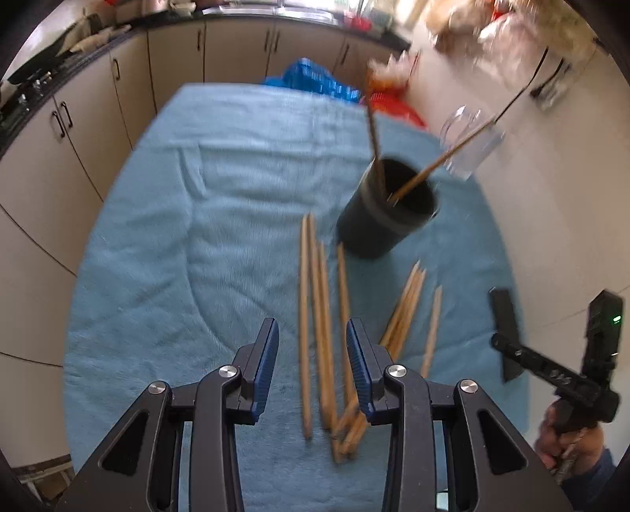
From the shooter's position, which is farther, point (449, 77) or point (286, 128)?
point (449, 77)

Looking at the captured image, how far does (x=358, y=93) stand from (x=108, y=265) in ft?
2.478

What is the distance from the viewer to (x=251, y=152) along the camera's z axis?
31.2 centimetres

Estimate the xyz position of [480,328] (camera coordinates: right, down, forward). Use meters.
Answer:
(0.251, 0.098, 0.290)

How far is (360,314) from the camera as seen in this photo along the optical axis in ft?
0.831

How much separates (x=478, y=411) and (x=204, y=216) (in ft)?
0.936

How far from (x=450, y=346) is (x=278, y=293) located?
0.227 metres

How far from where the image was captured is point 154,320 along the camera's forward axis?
193mm

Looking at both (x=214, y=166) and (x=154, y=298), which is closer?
(x=154, y=298)

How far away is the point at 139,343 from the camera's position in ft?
0.587

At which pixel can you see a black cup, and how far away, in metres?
[388, 209], 0.205 metres

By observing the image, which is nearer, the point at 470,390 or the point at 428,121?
the point at 470,390

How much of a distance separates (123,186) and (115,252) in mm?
102

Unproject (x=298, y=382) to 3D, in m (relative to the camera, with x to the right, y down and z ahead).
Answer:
(-0.014, 0.112, 0.208)

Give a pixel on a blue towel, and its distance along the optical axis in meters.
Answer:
[189,236], 0.238 meters

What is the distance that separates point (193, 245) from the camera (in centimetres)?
23.6

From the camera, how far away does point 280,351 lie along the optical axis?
0.216 m

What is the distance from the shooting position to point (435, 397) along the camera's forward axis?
2.51 inches

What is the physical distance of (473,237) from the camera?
1.202ft

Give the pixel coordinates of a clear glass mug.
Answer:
[469,146]
